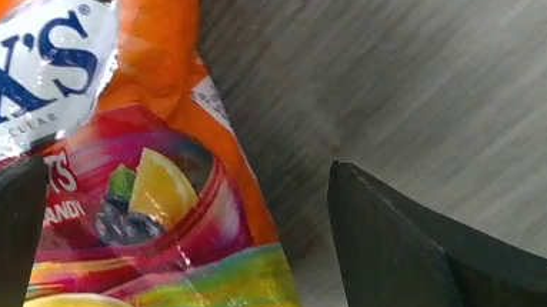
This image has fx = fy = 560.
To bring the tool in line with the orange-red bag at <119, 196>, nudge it left.
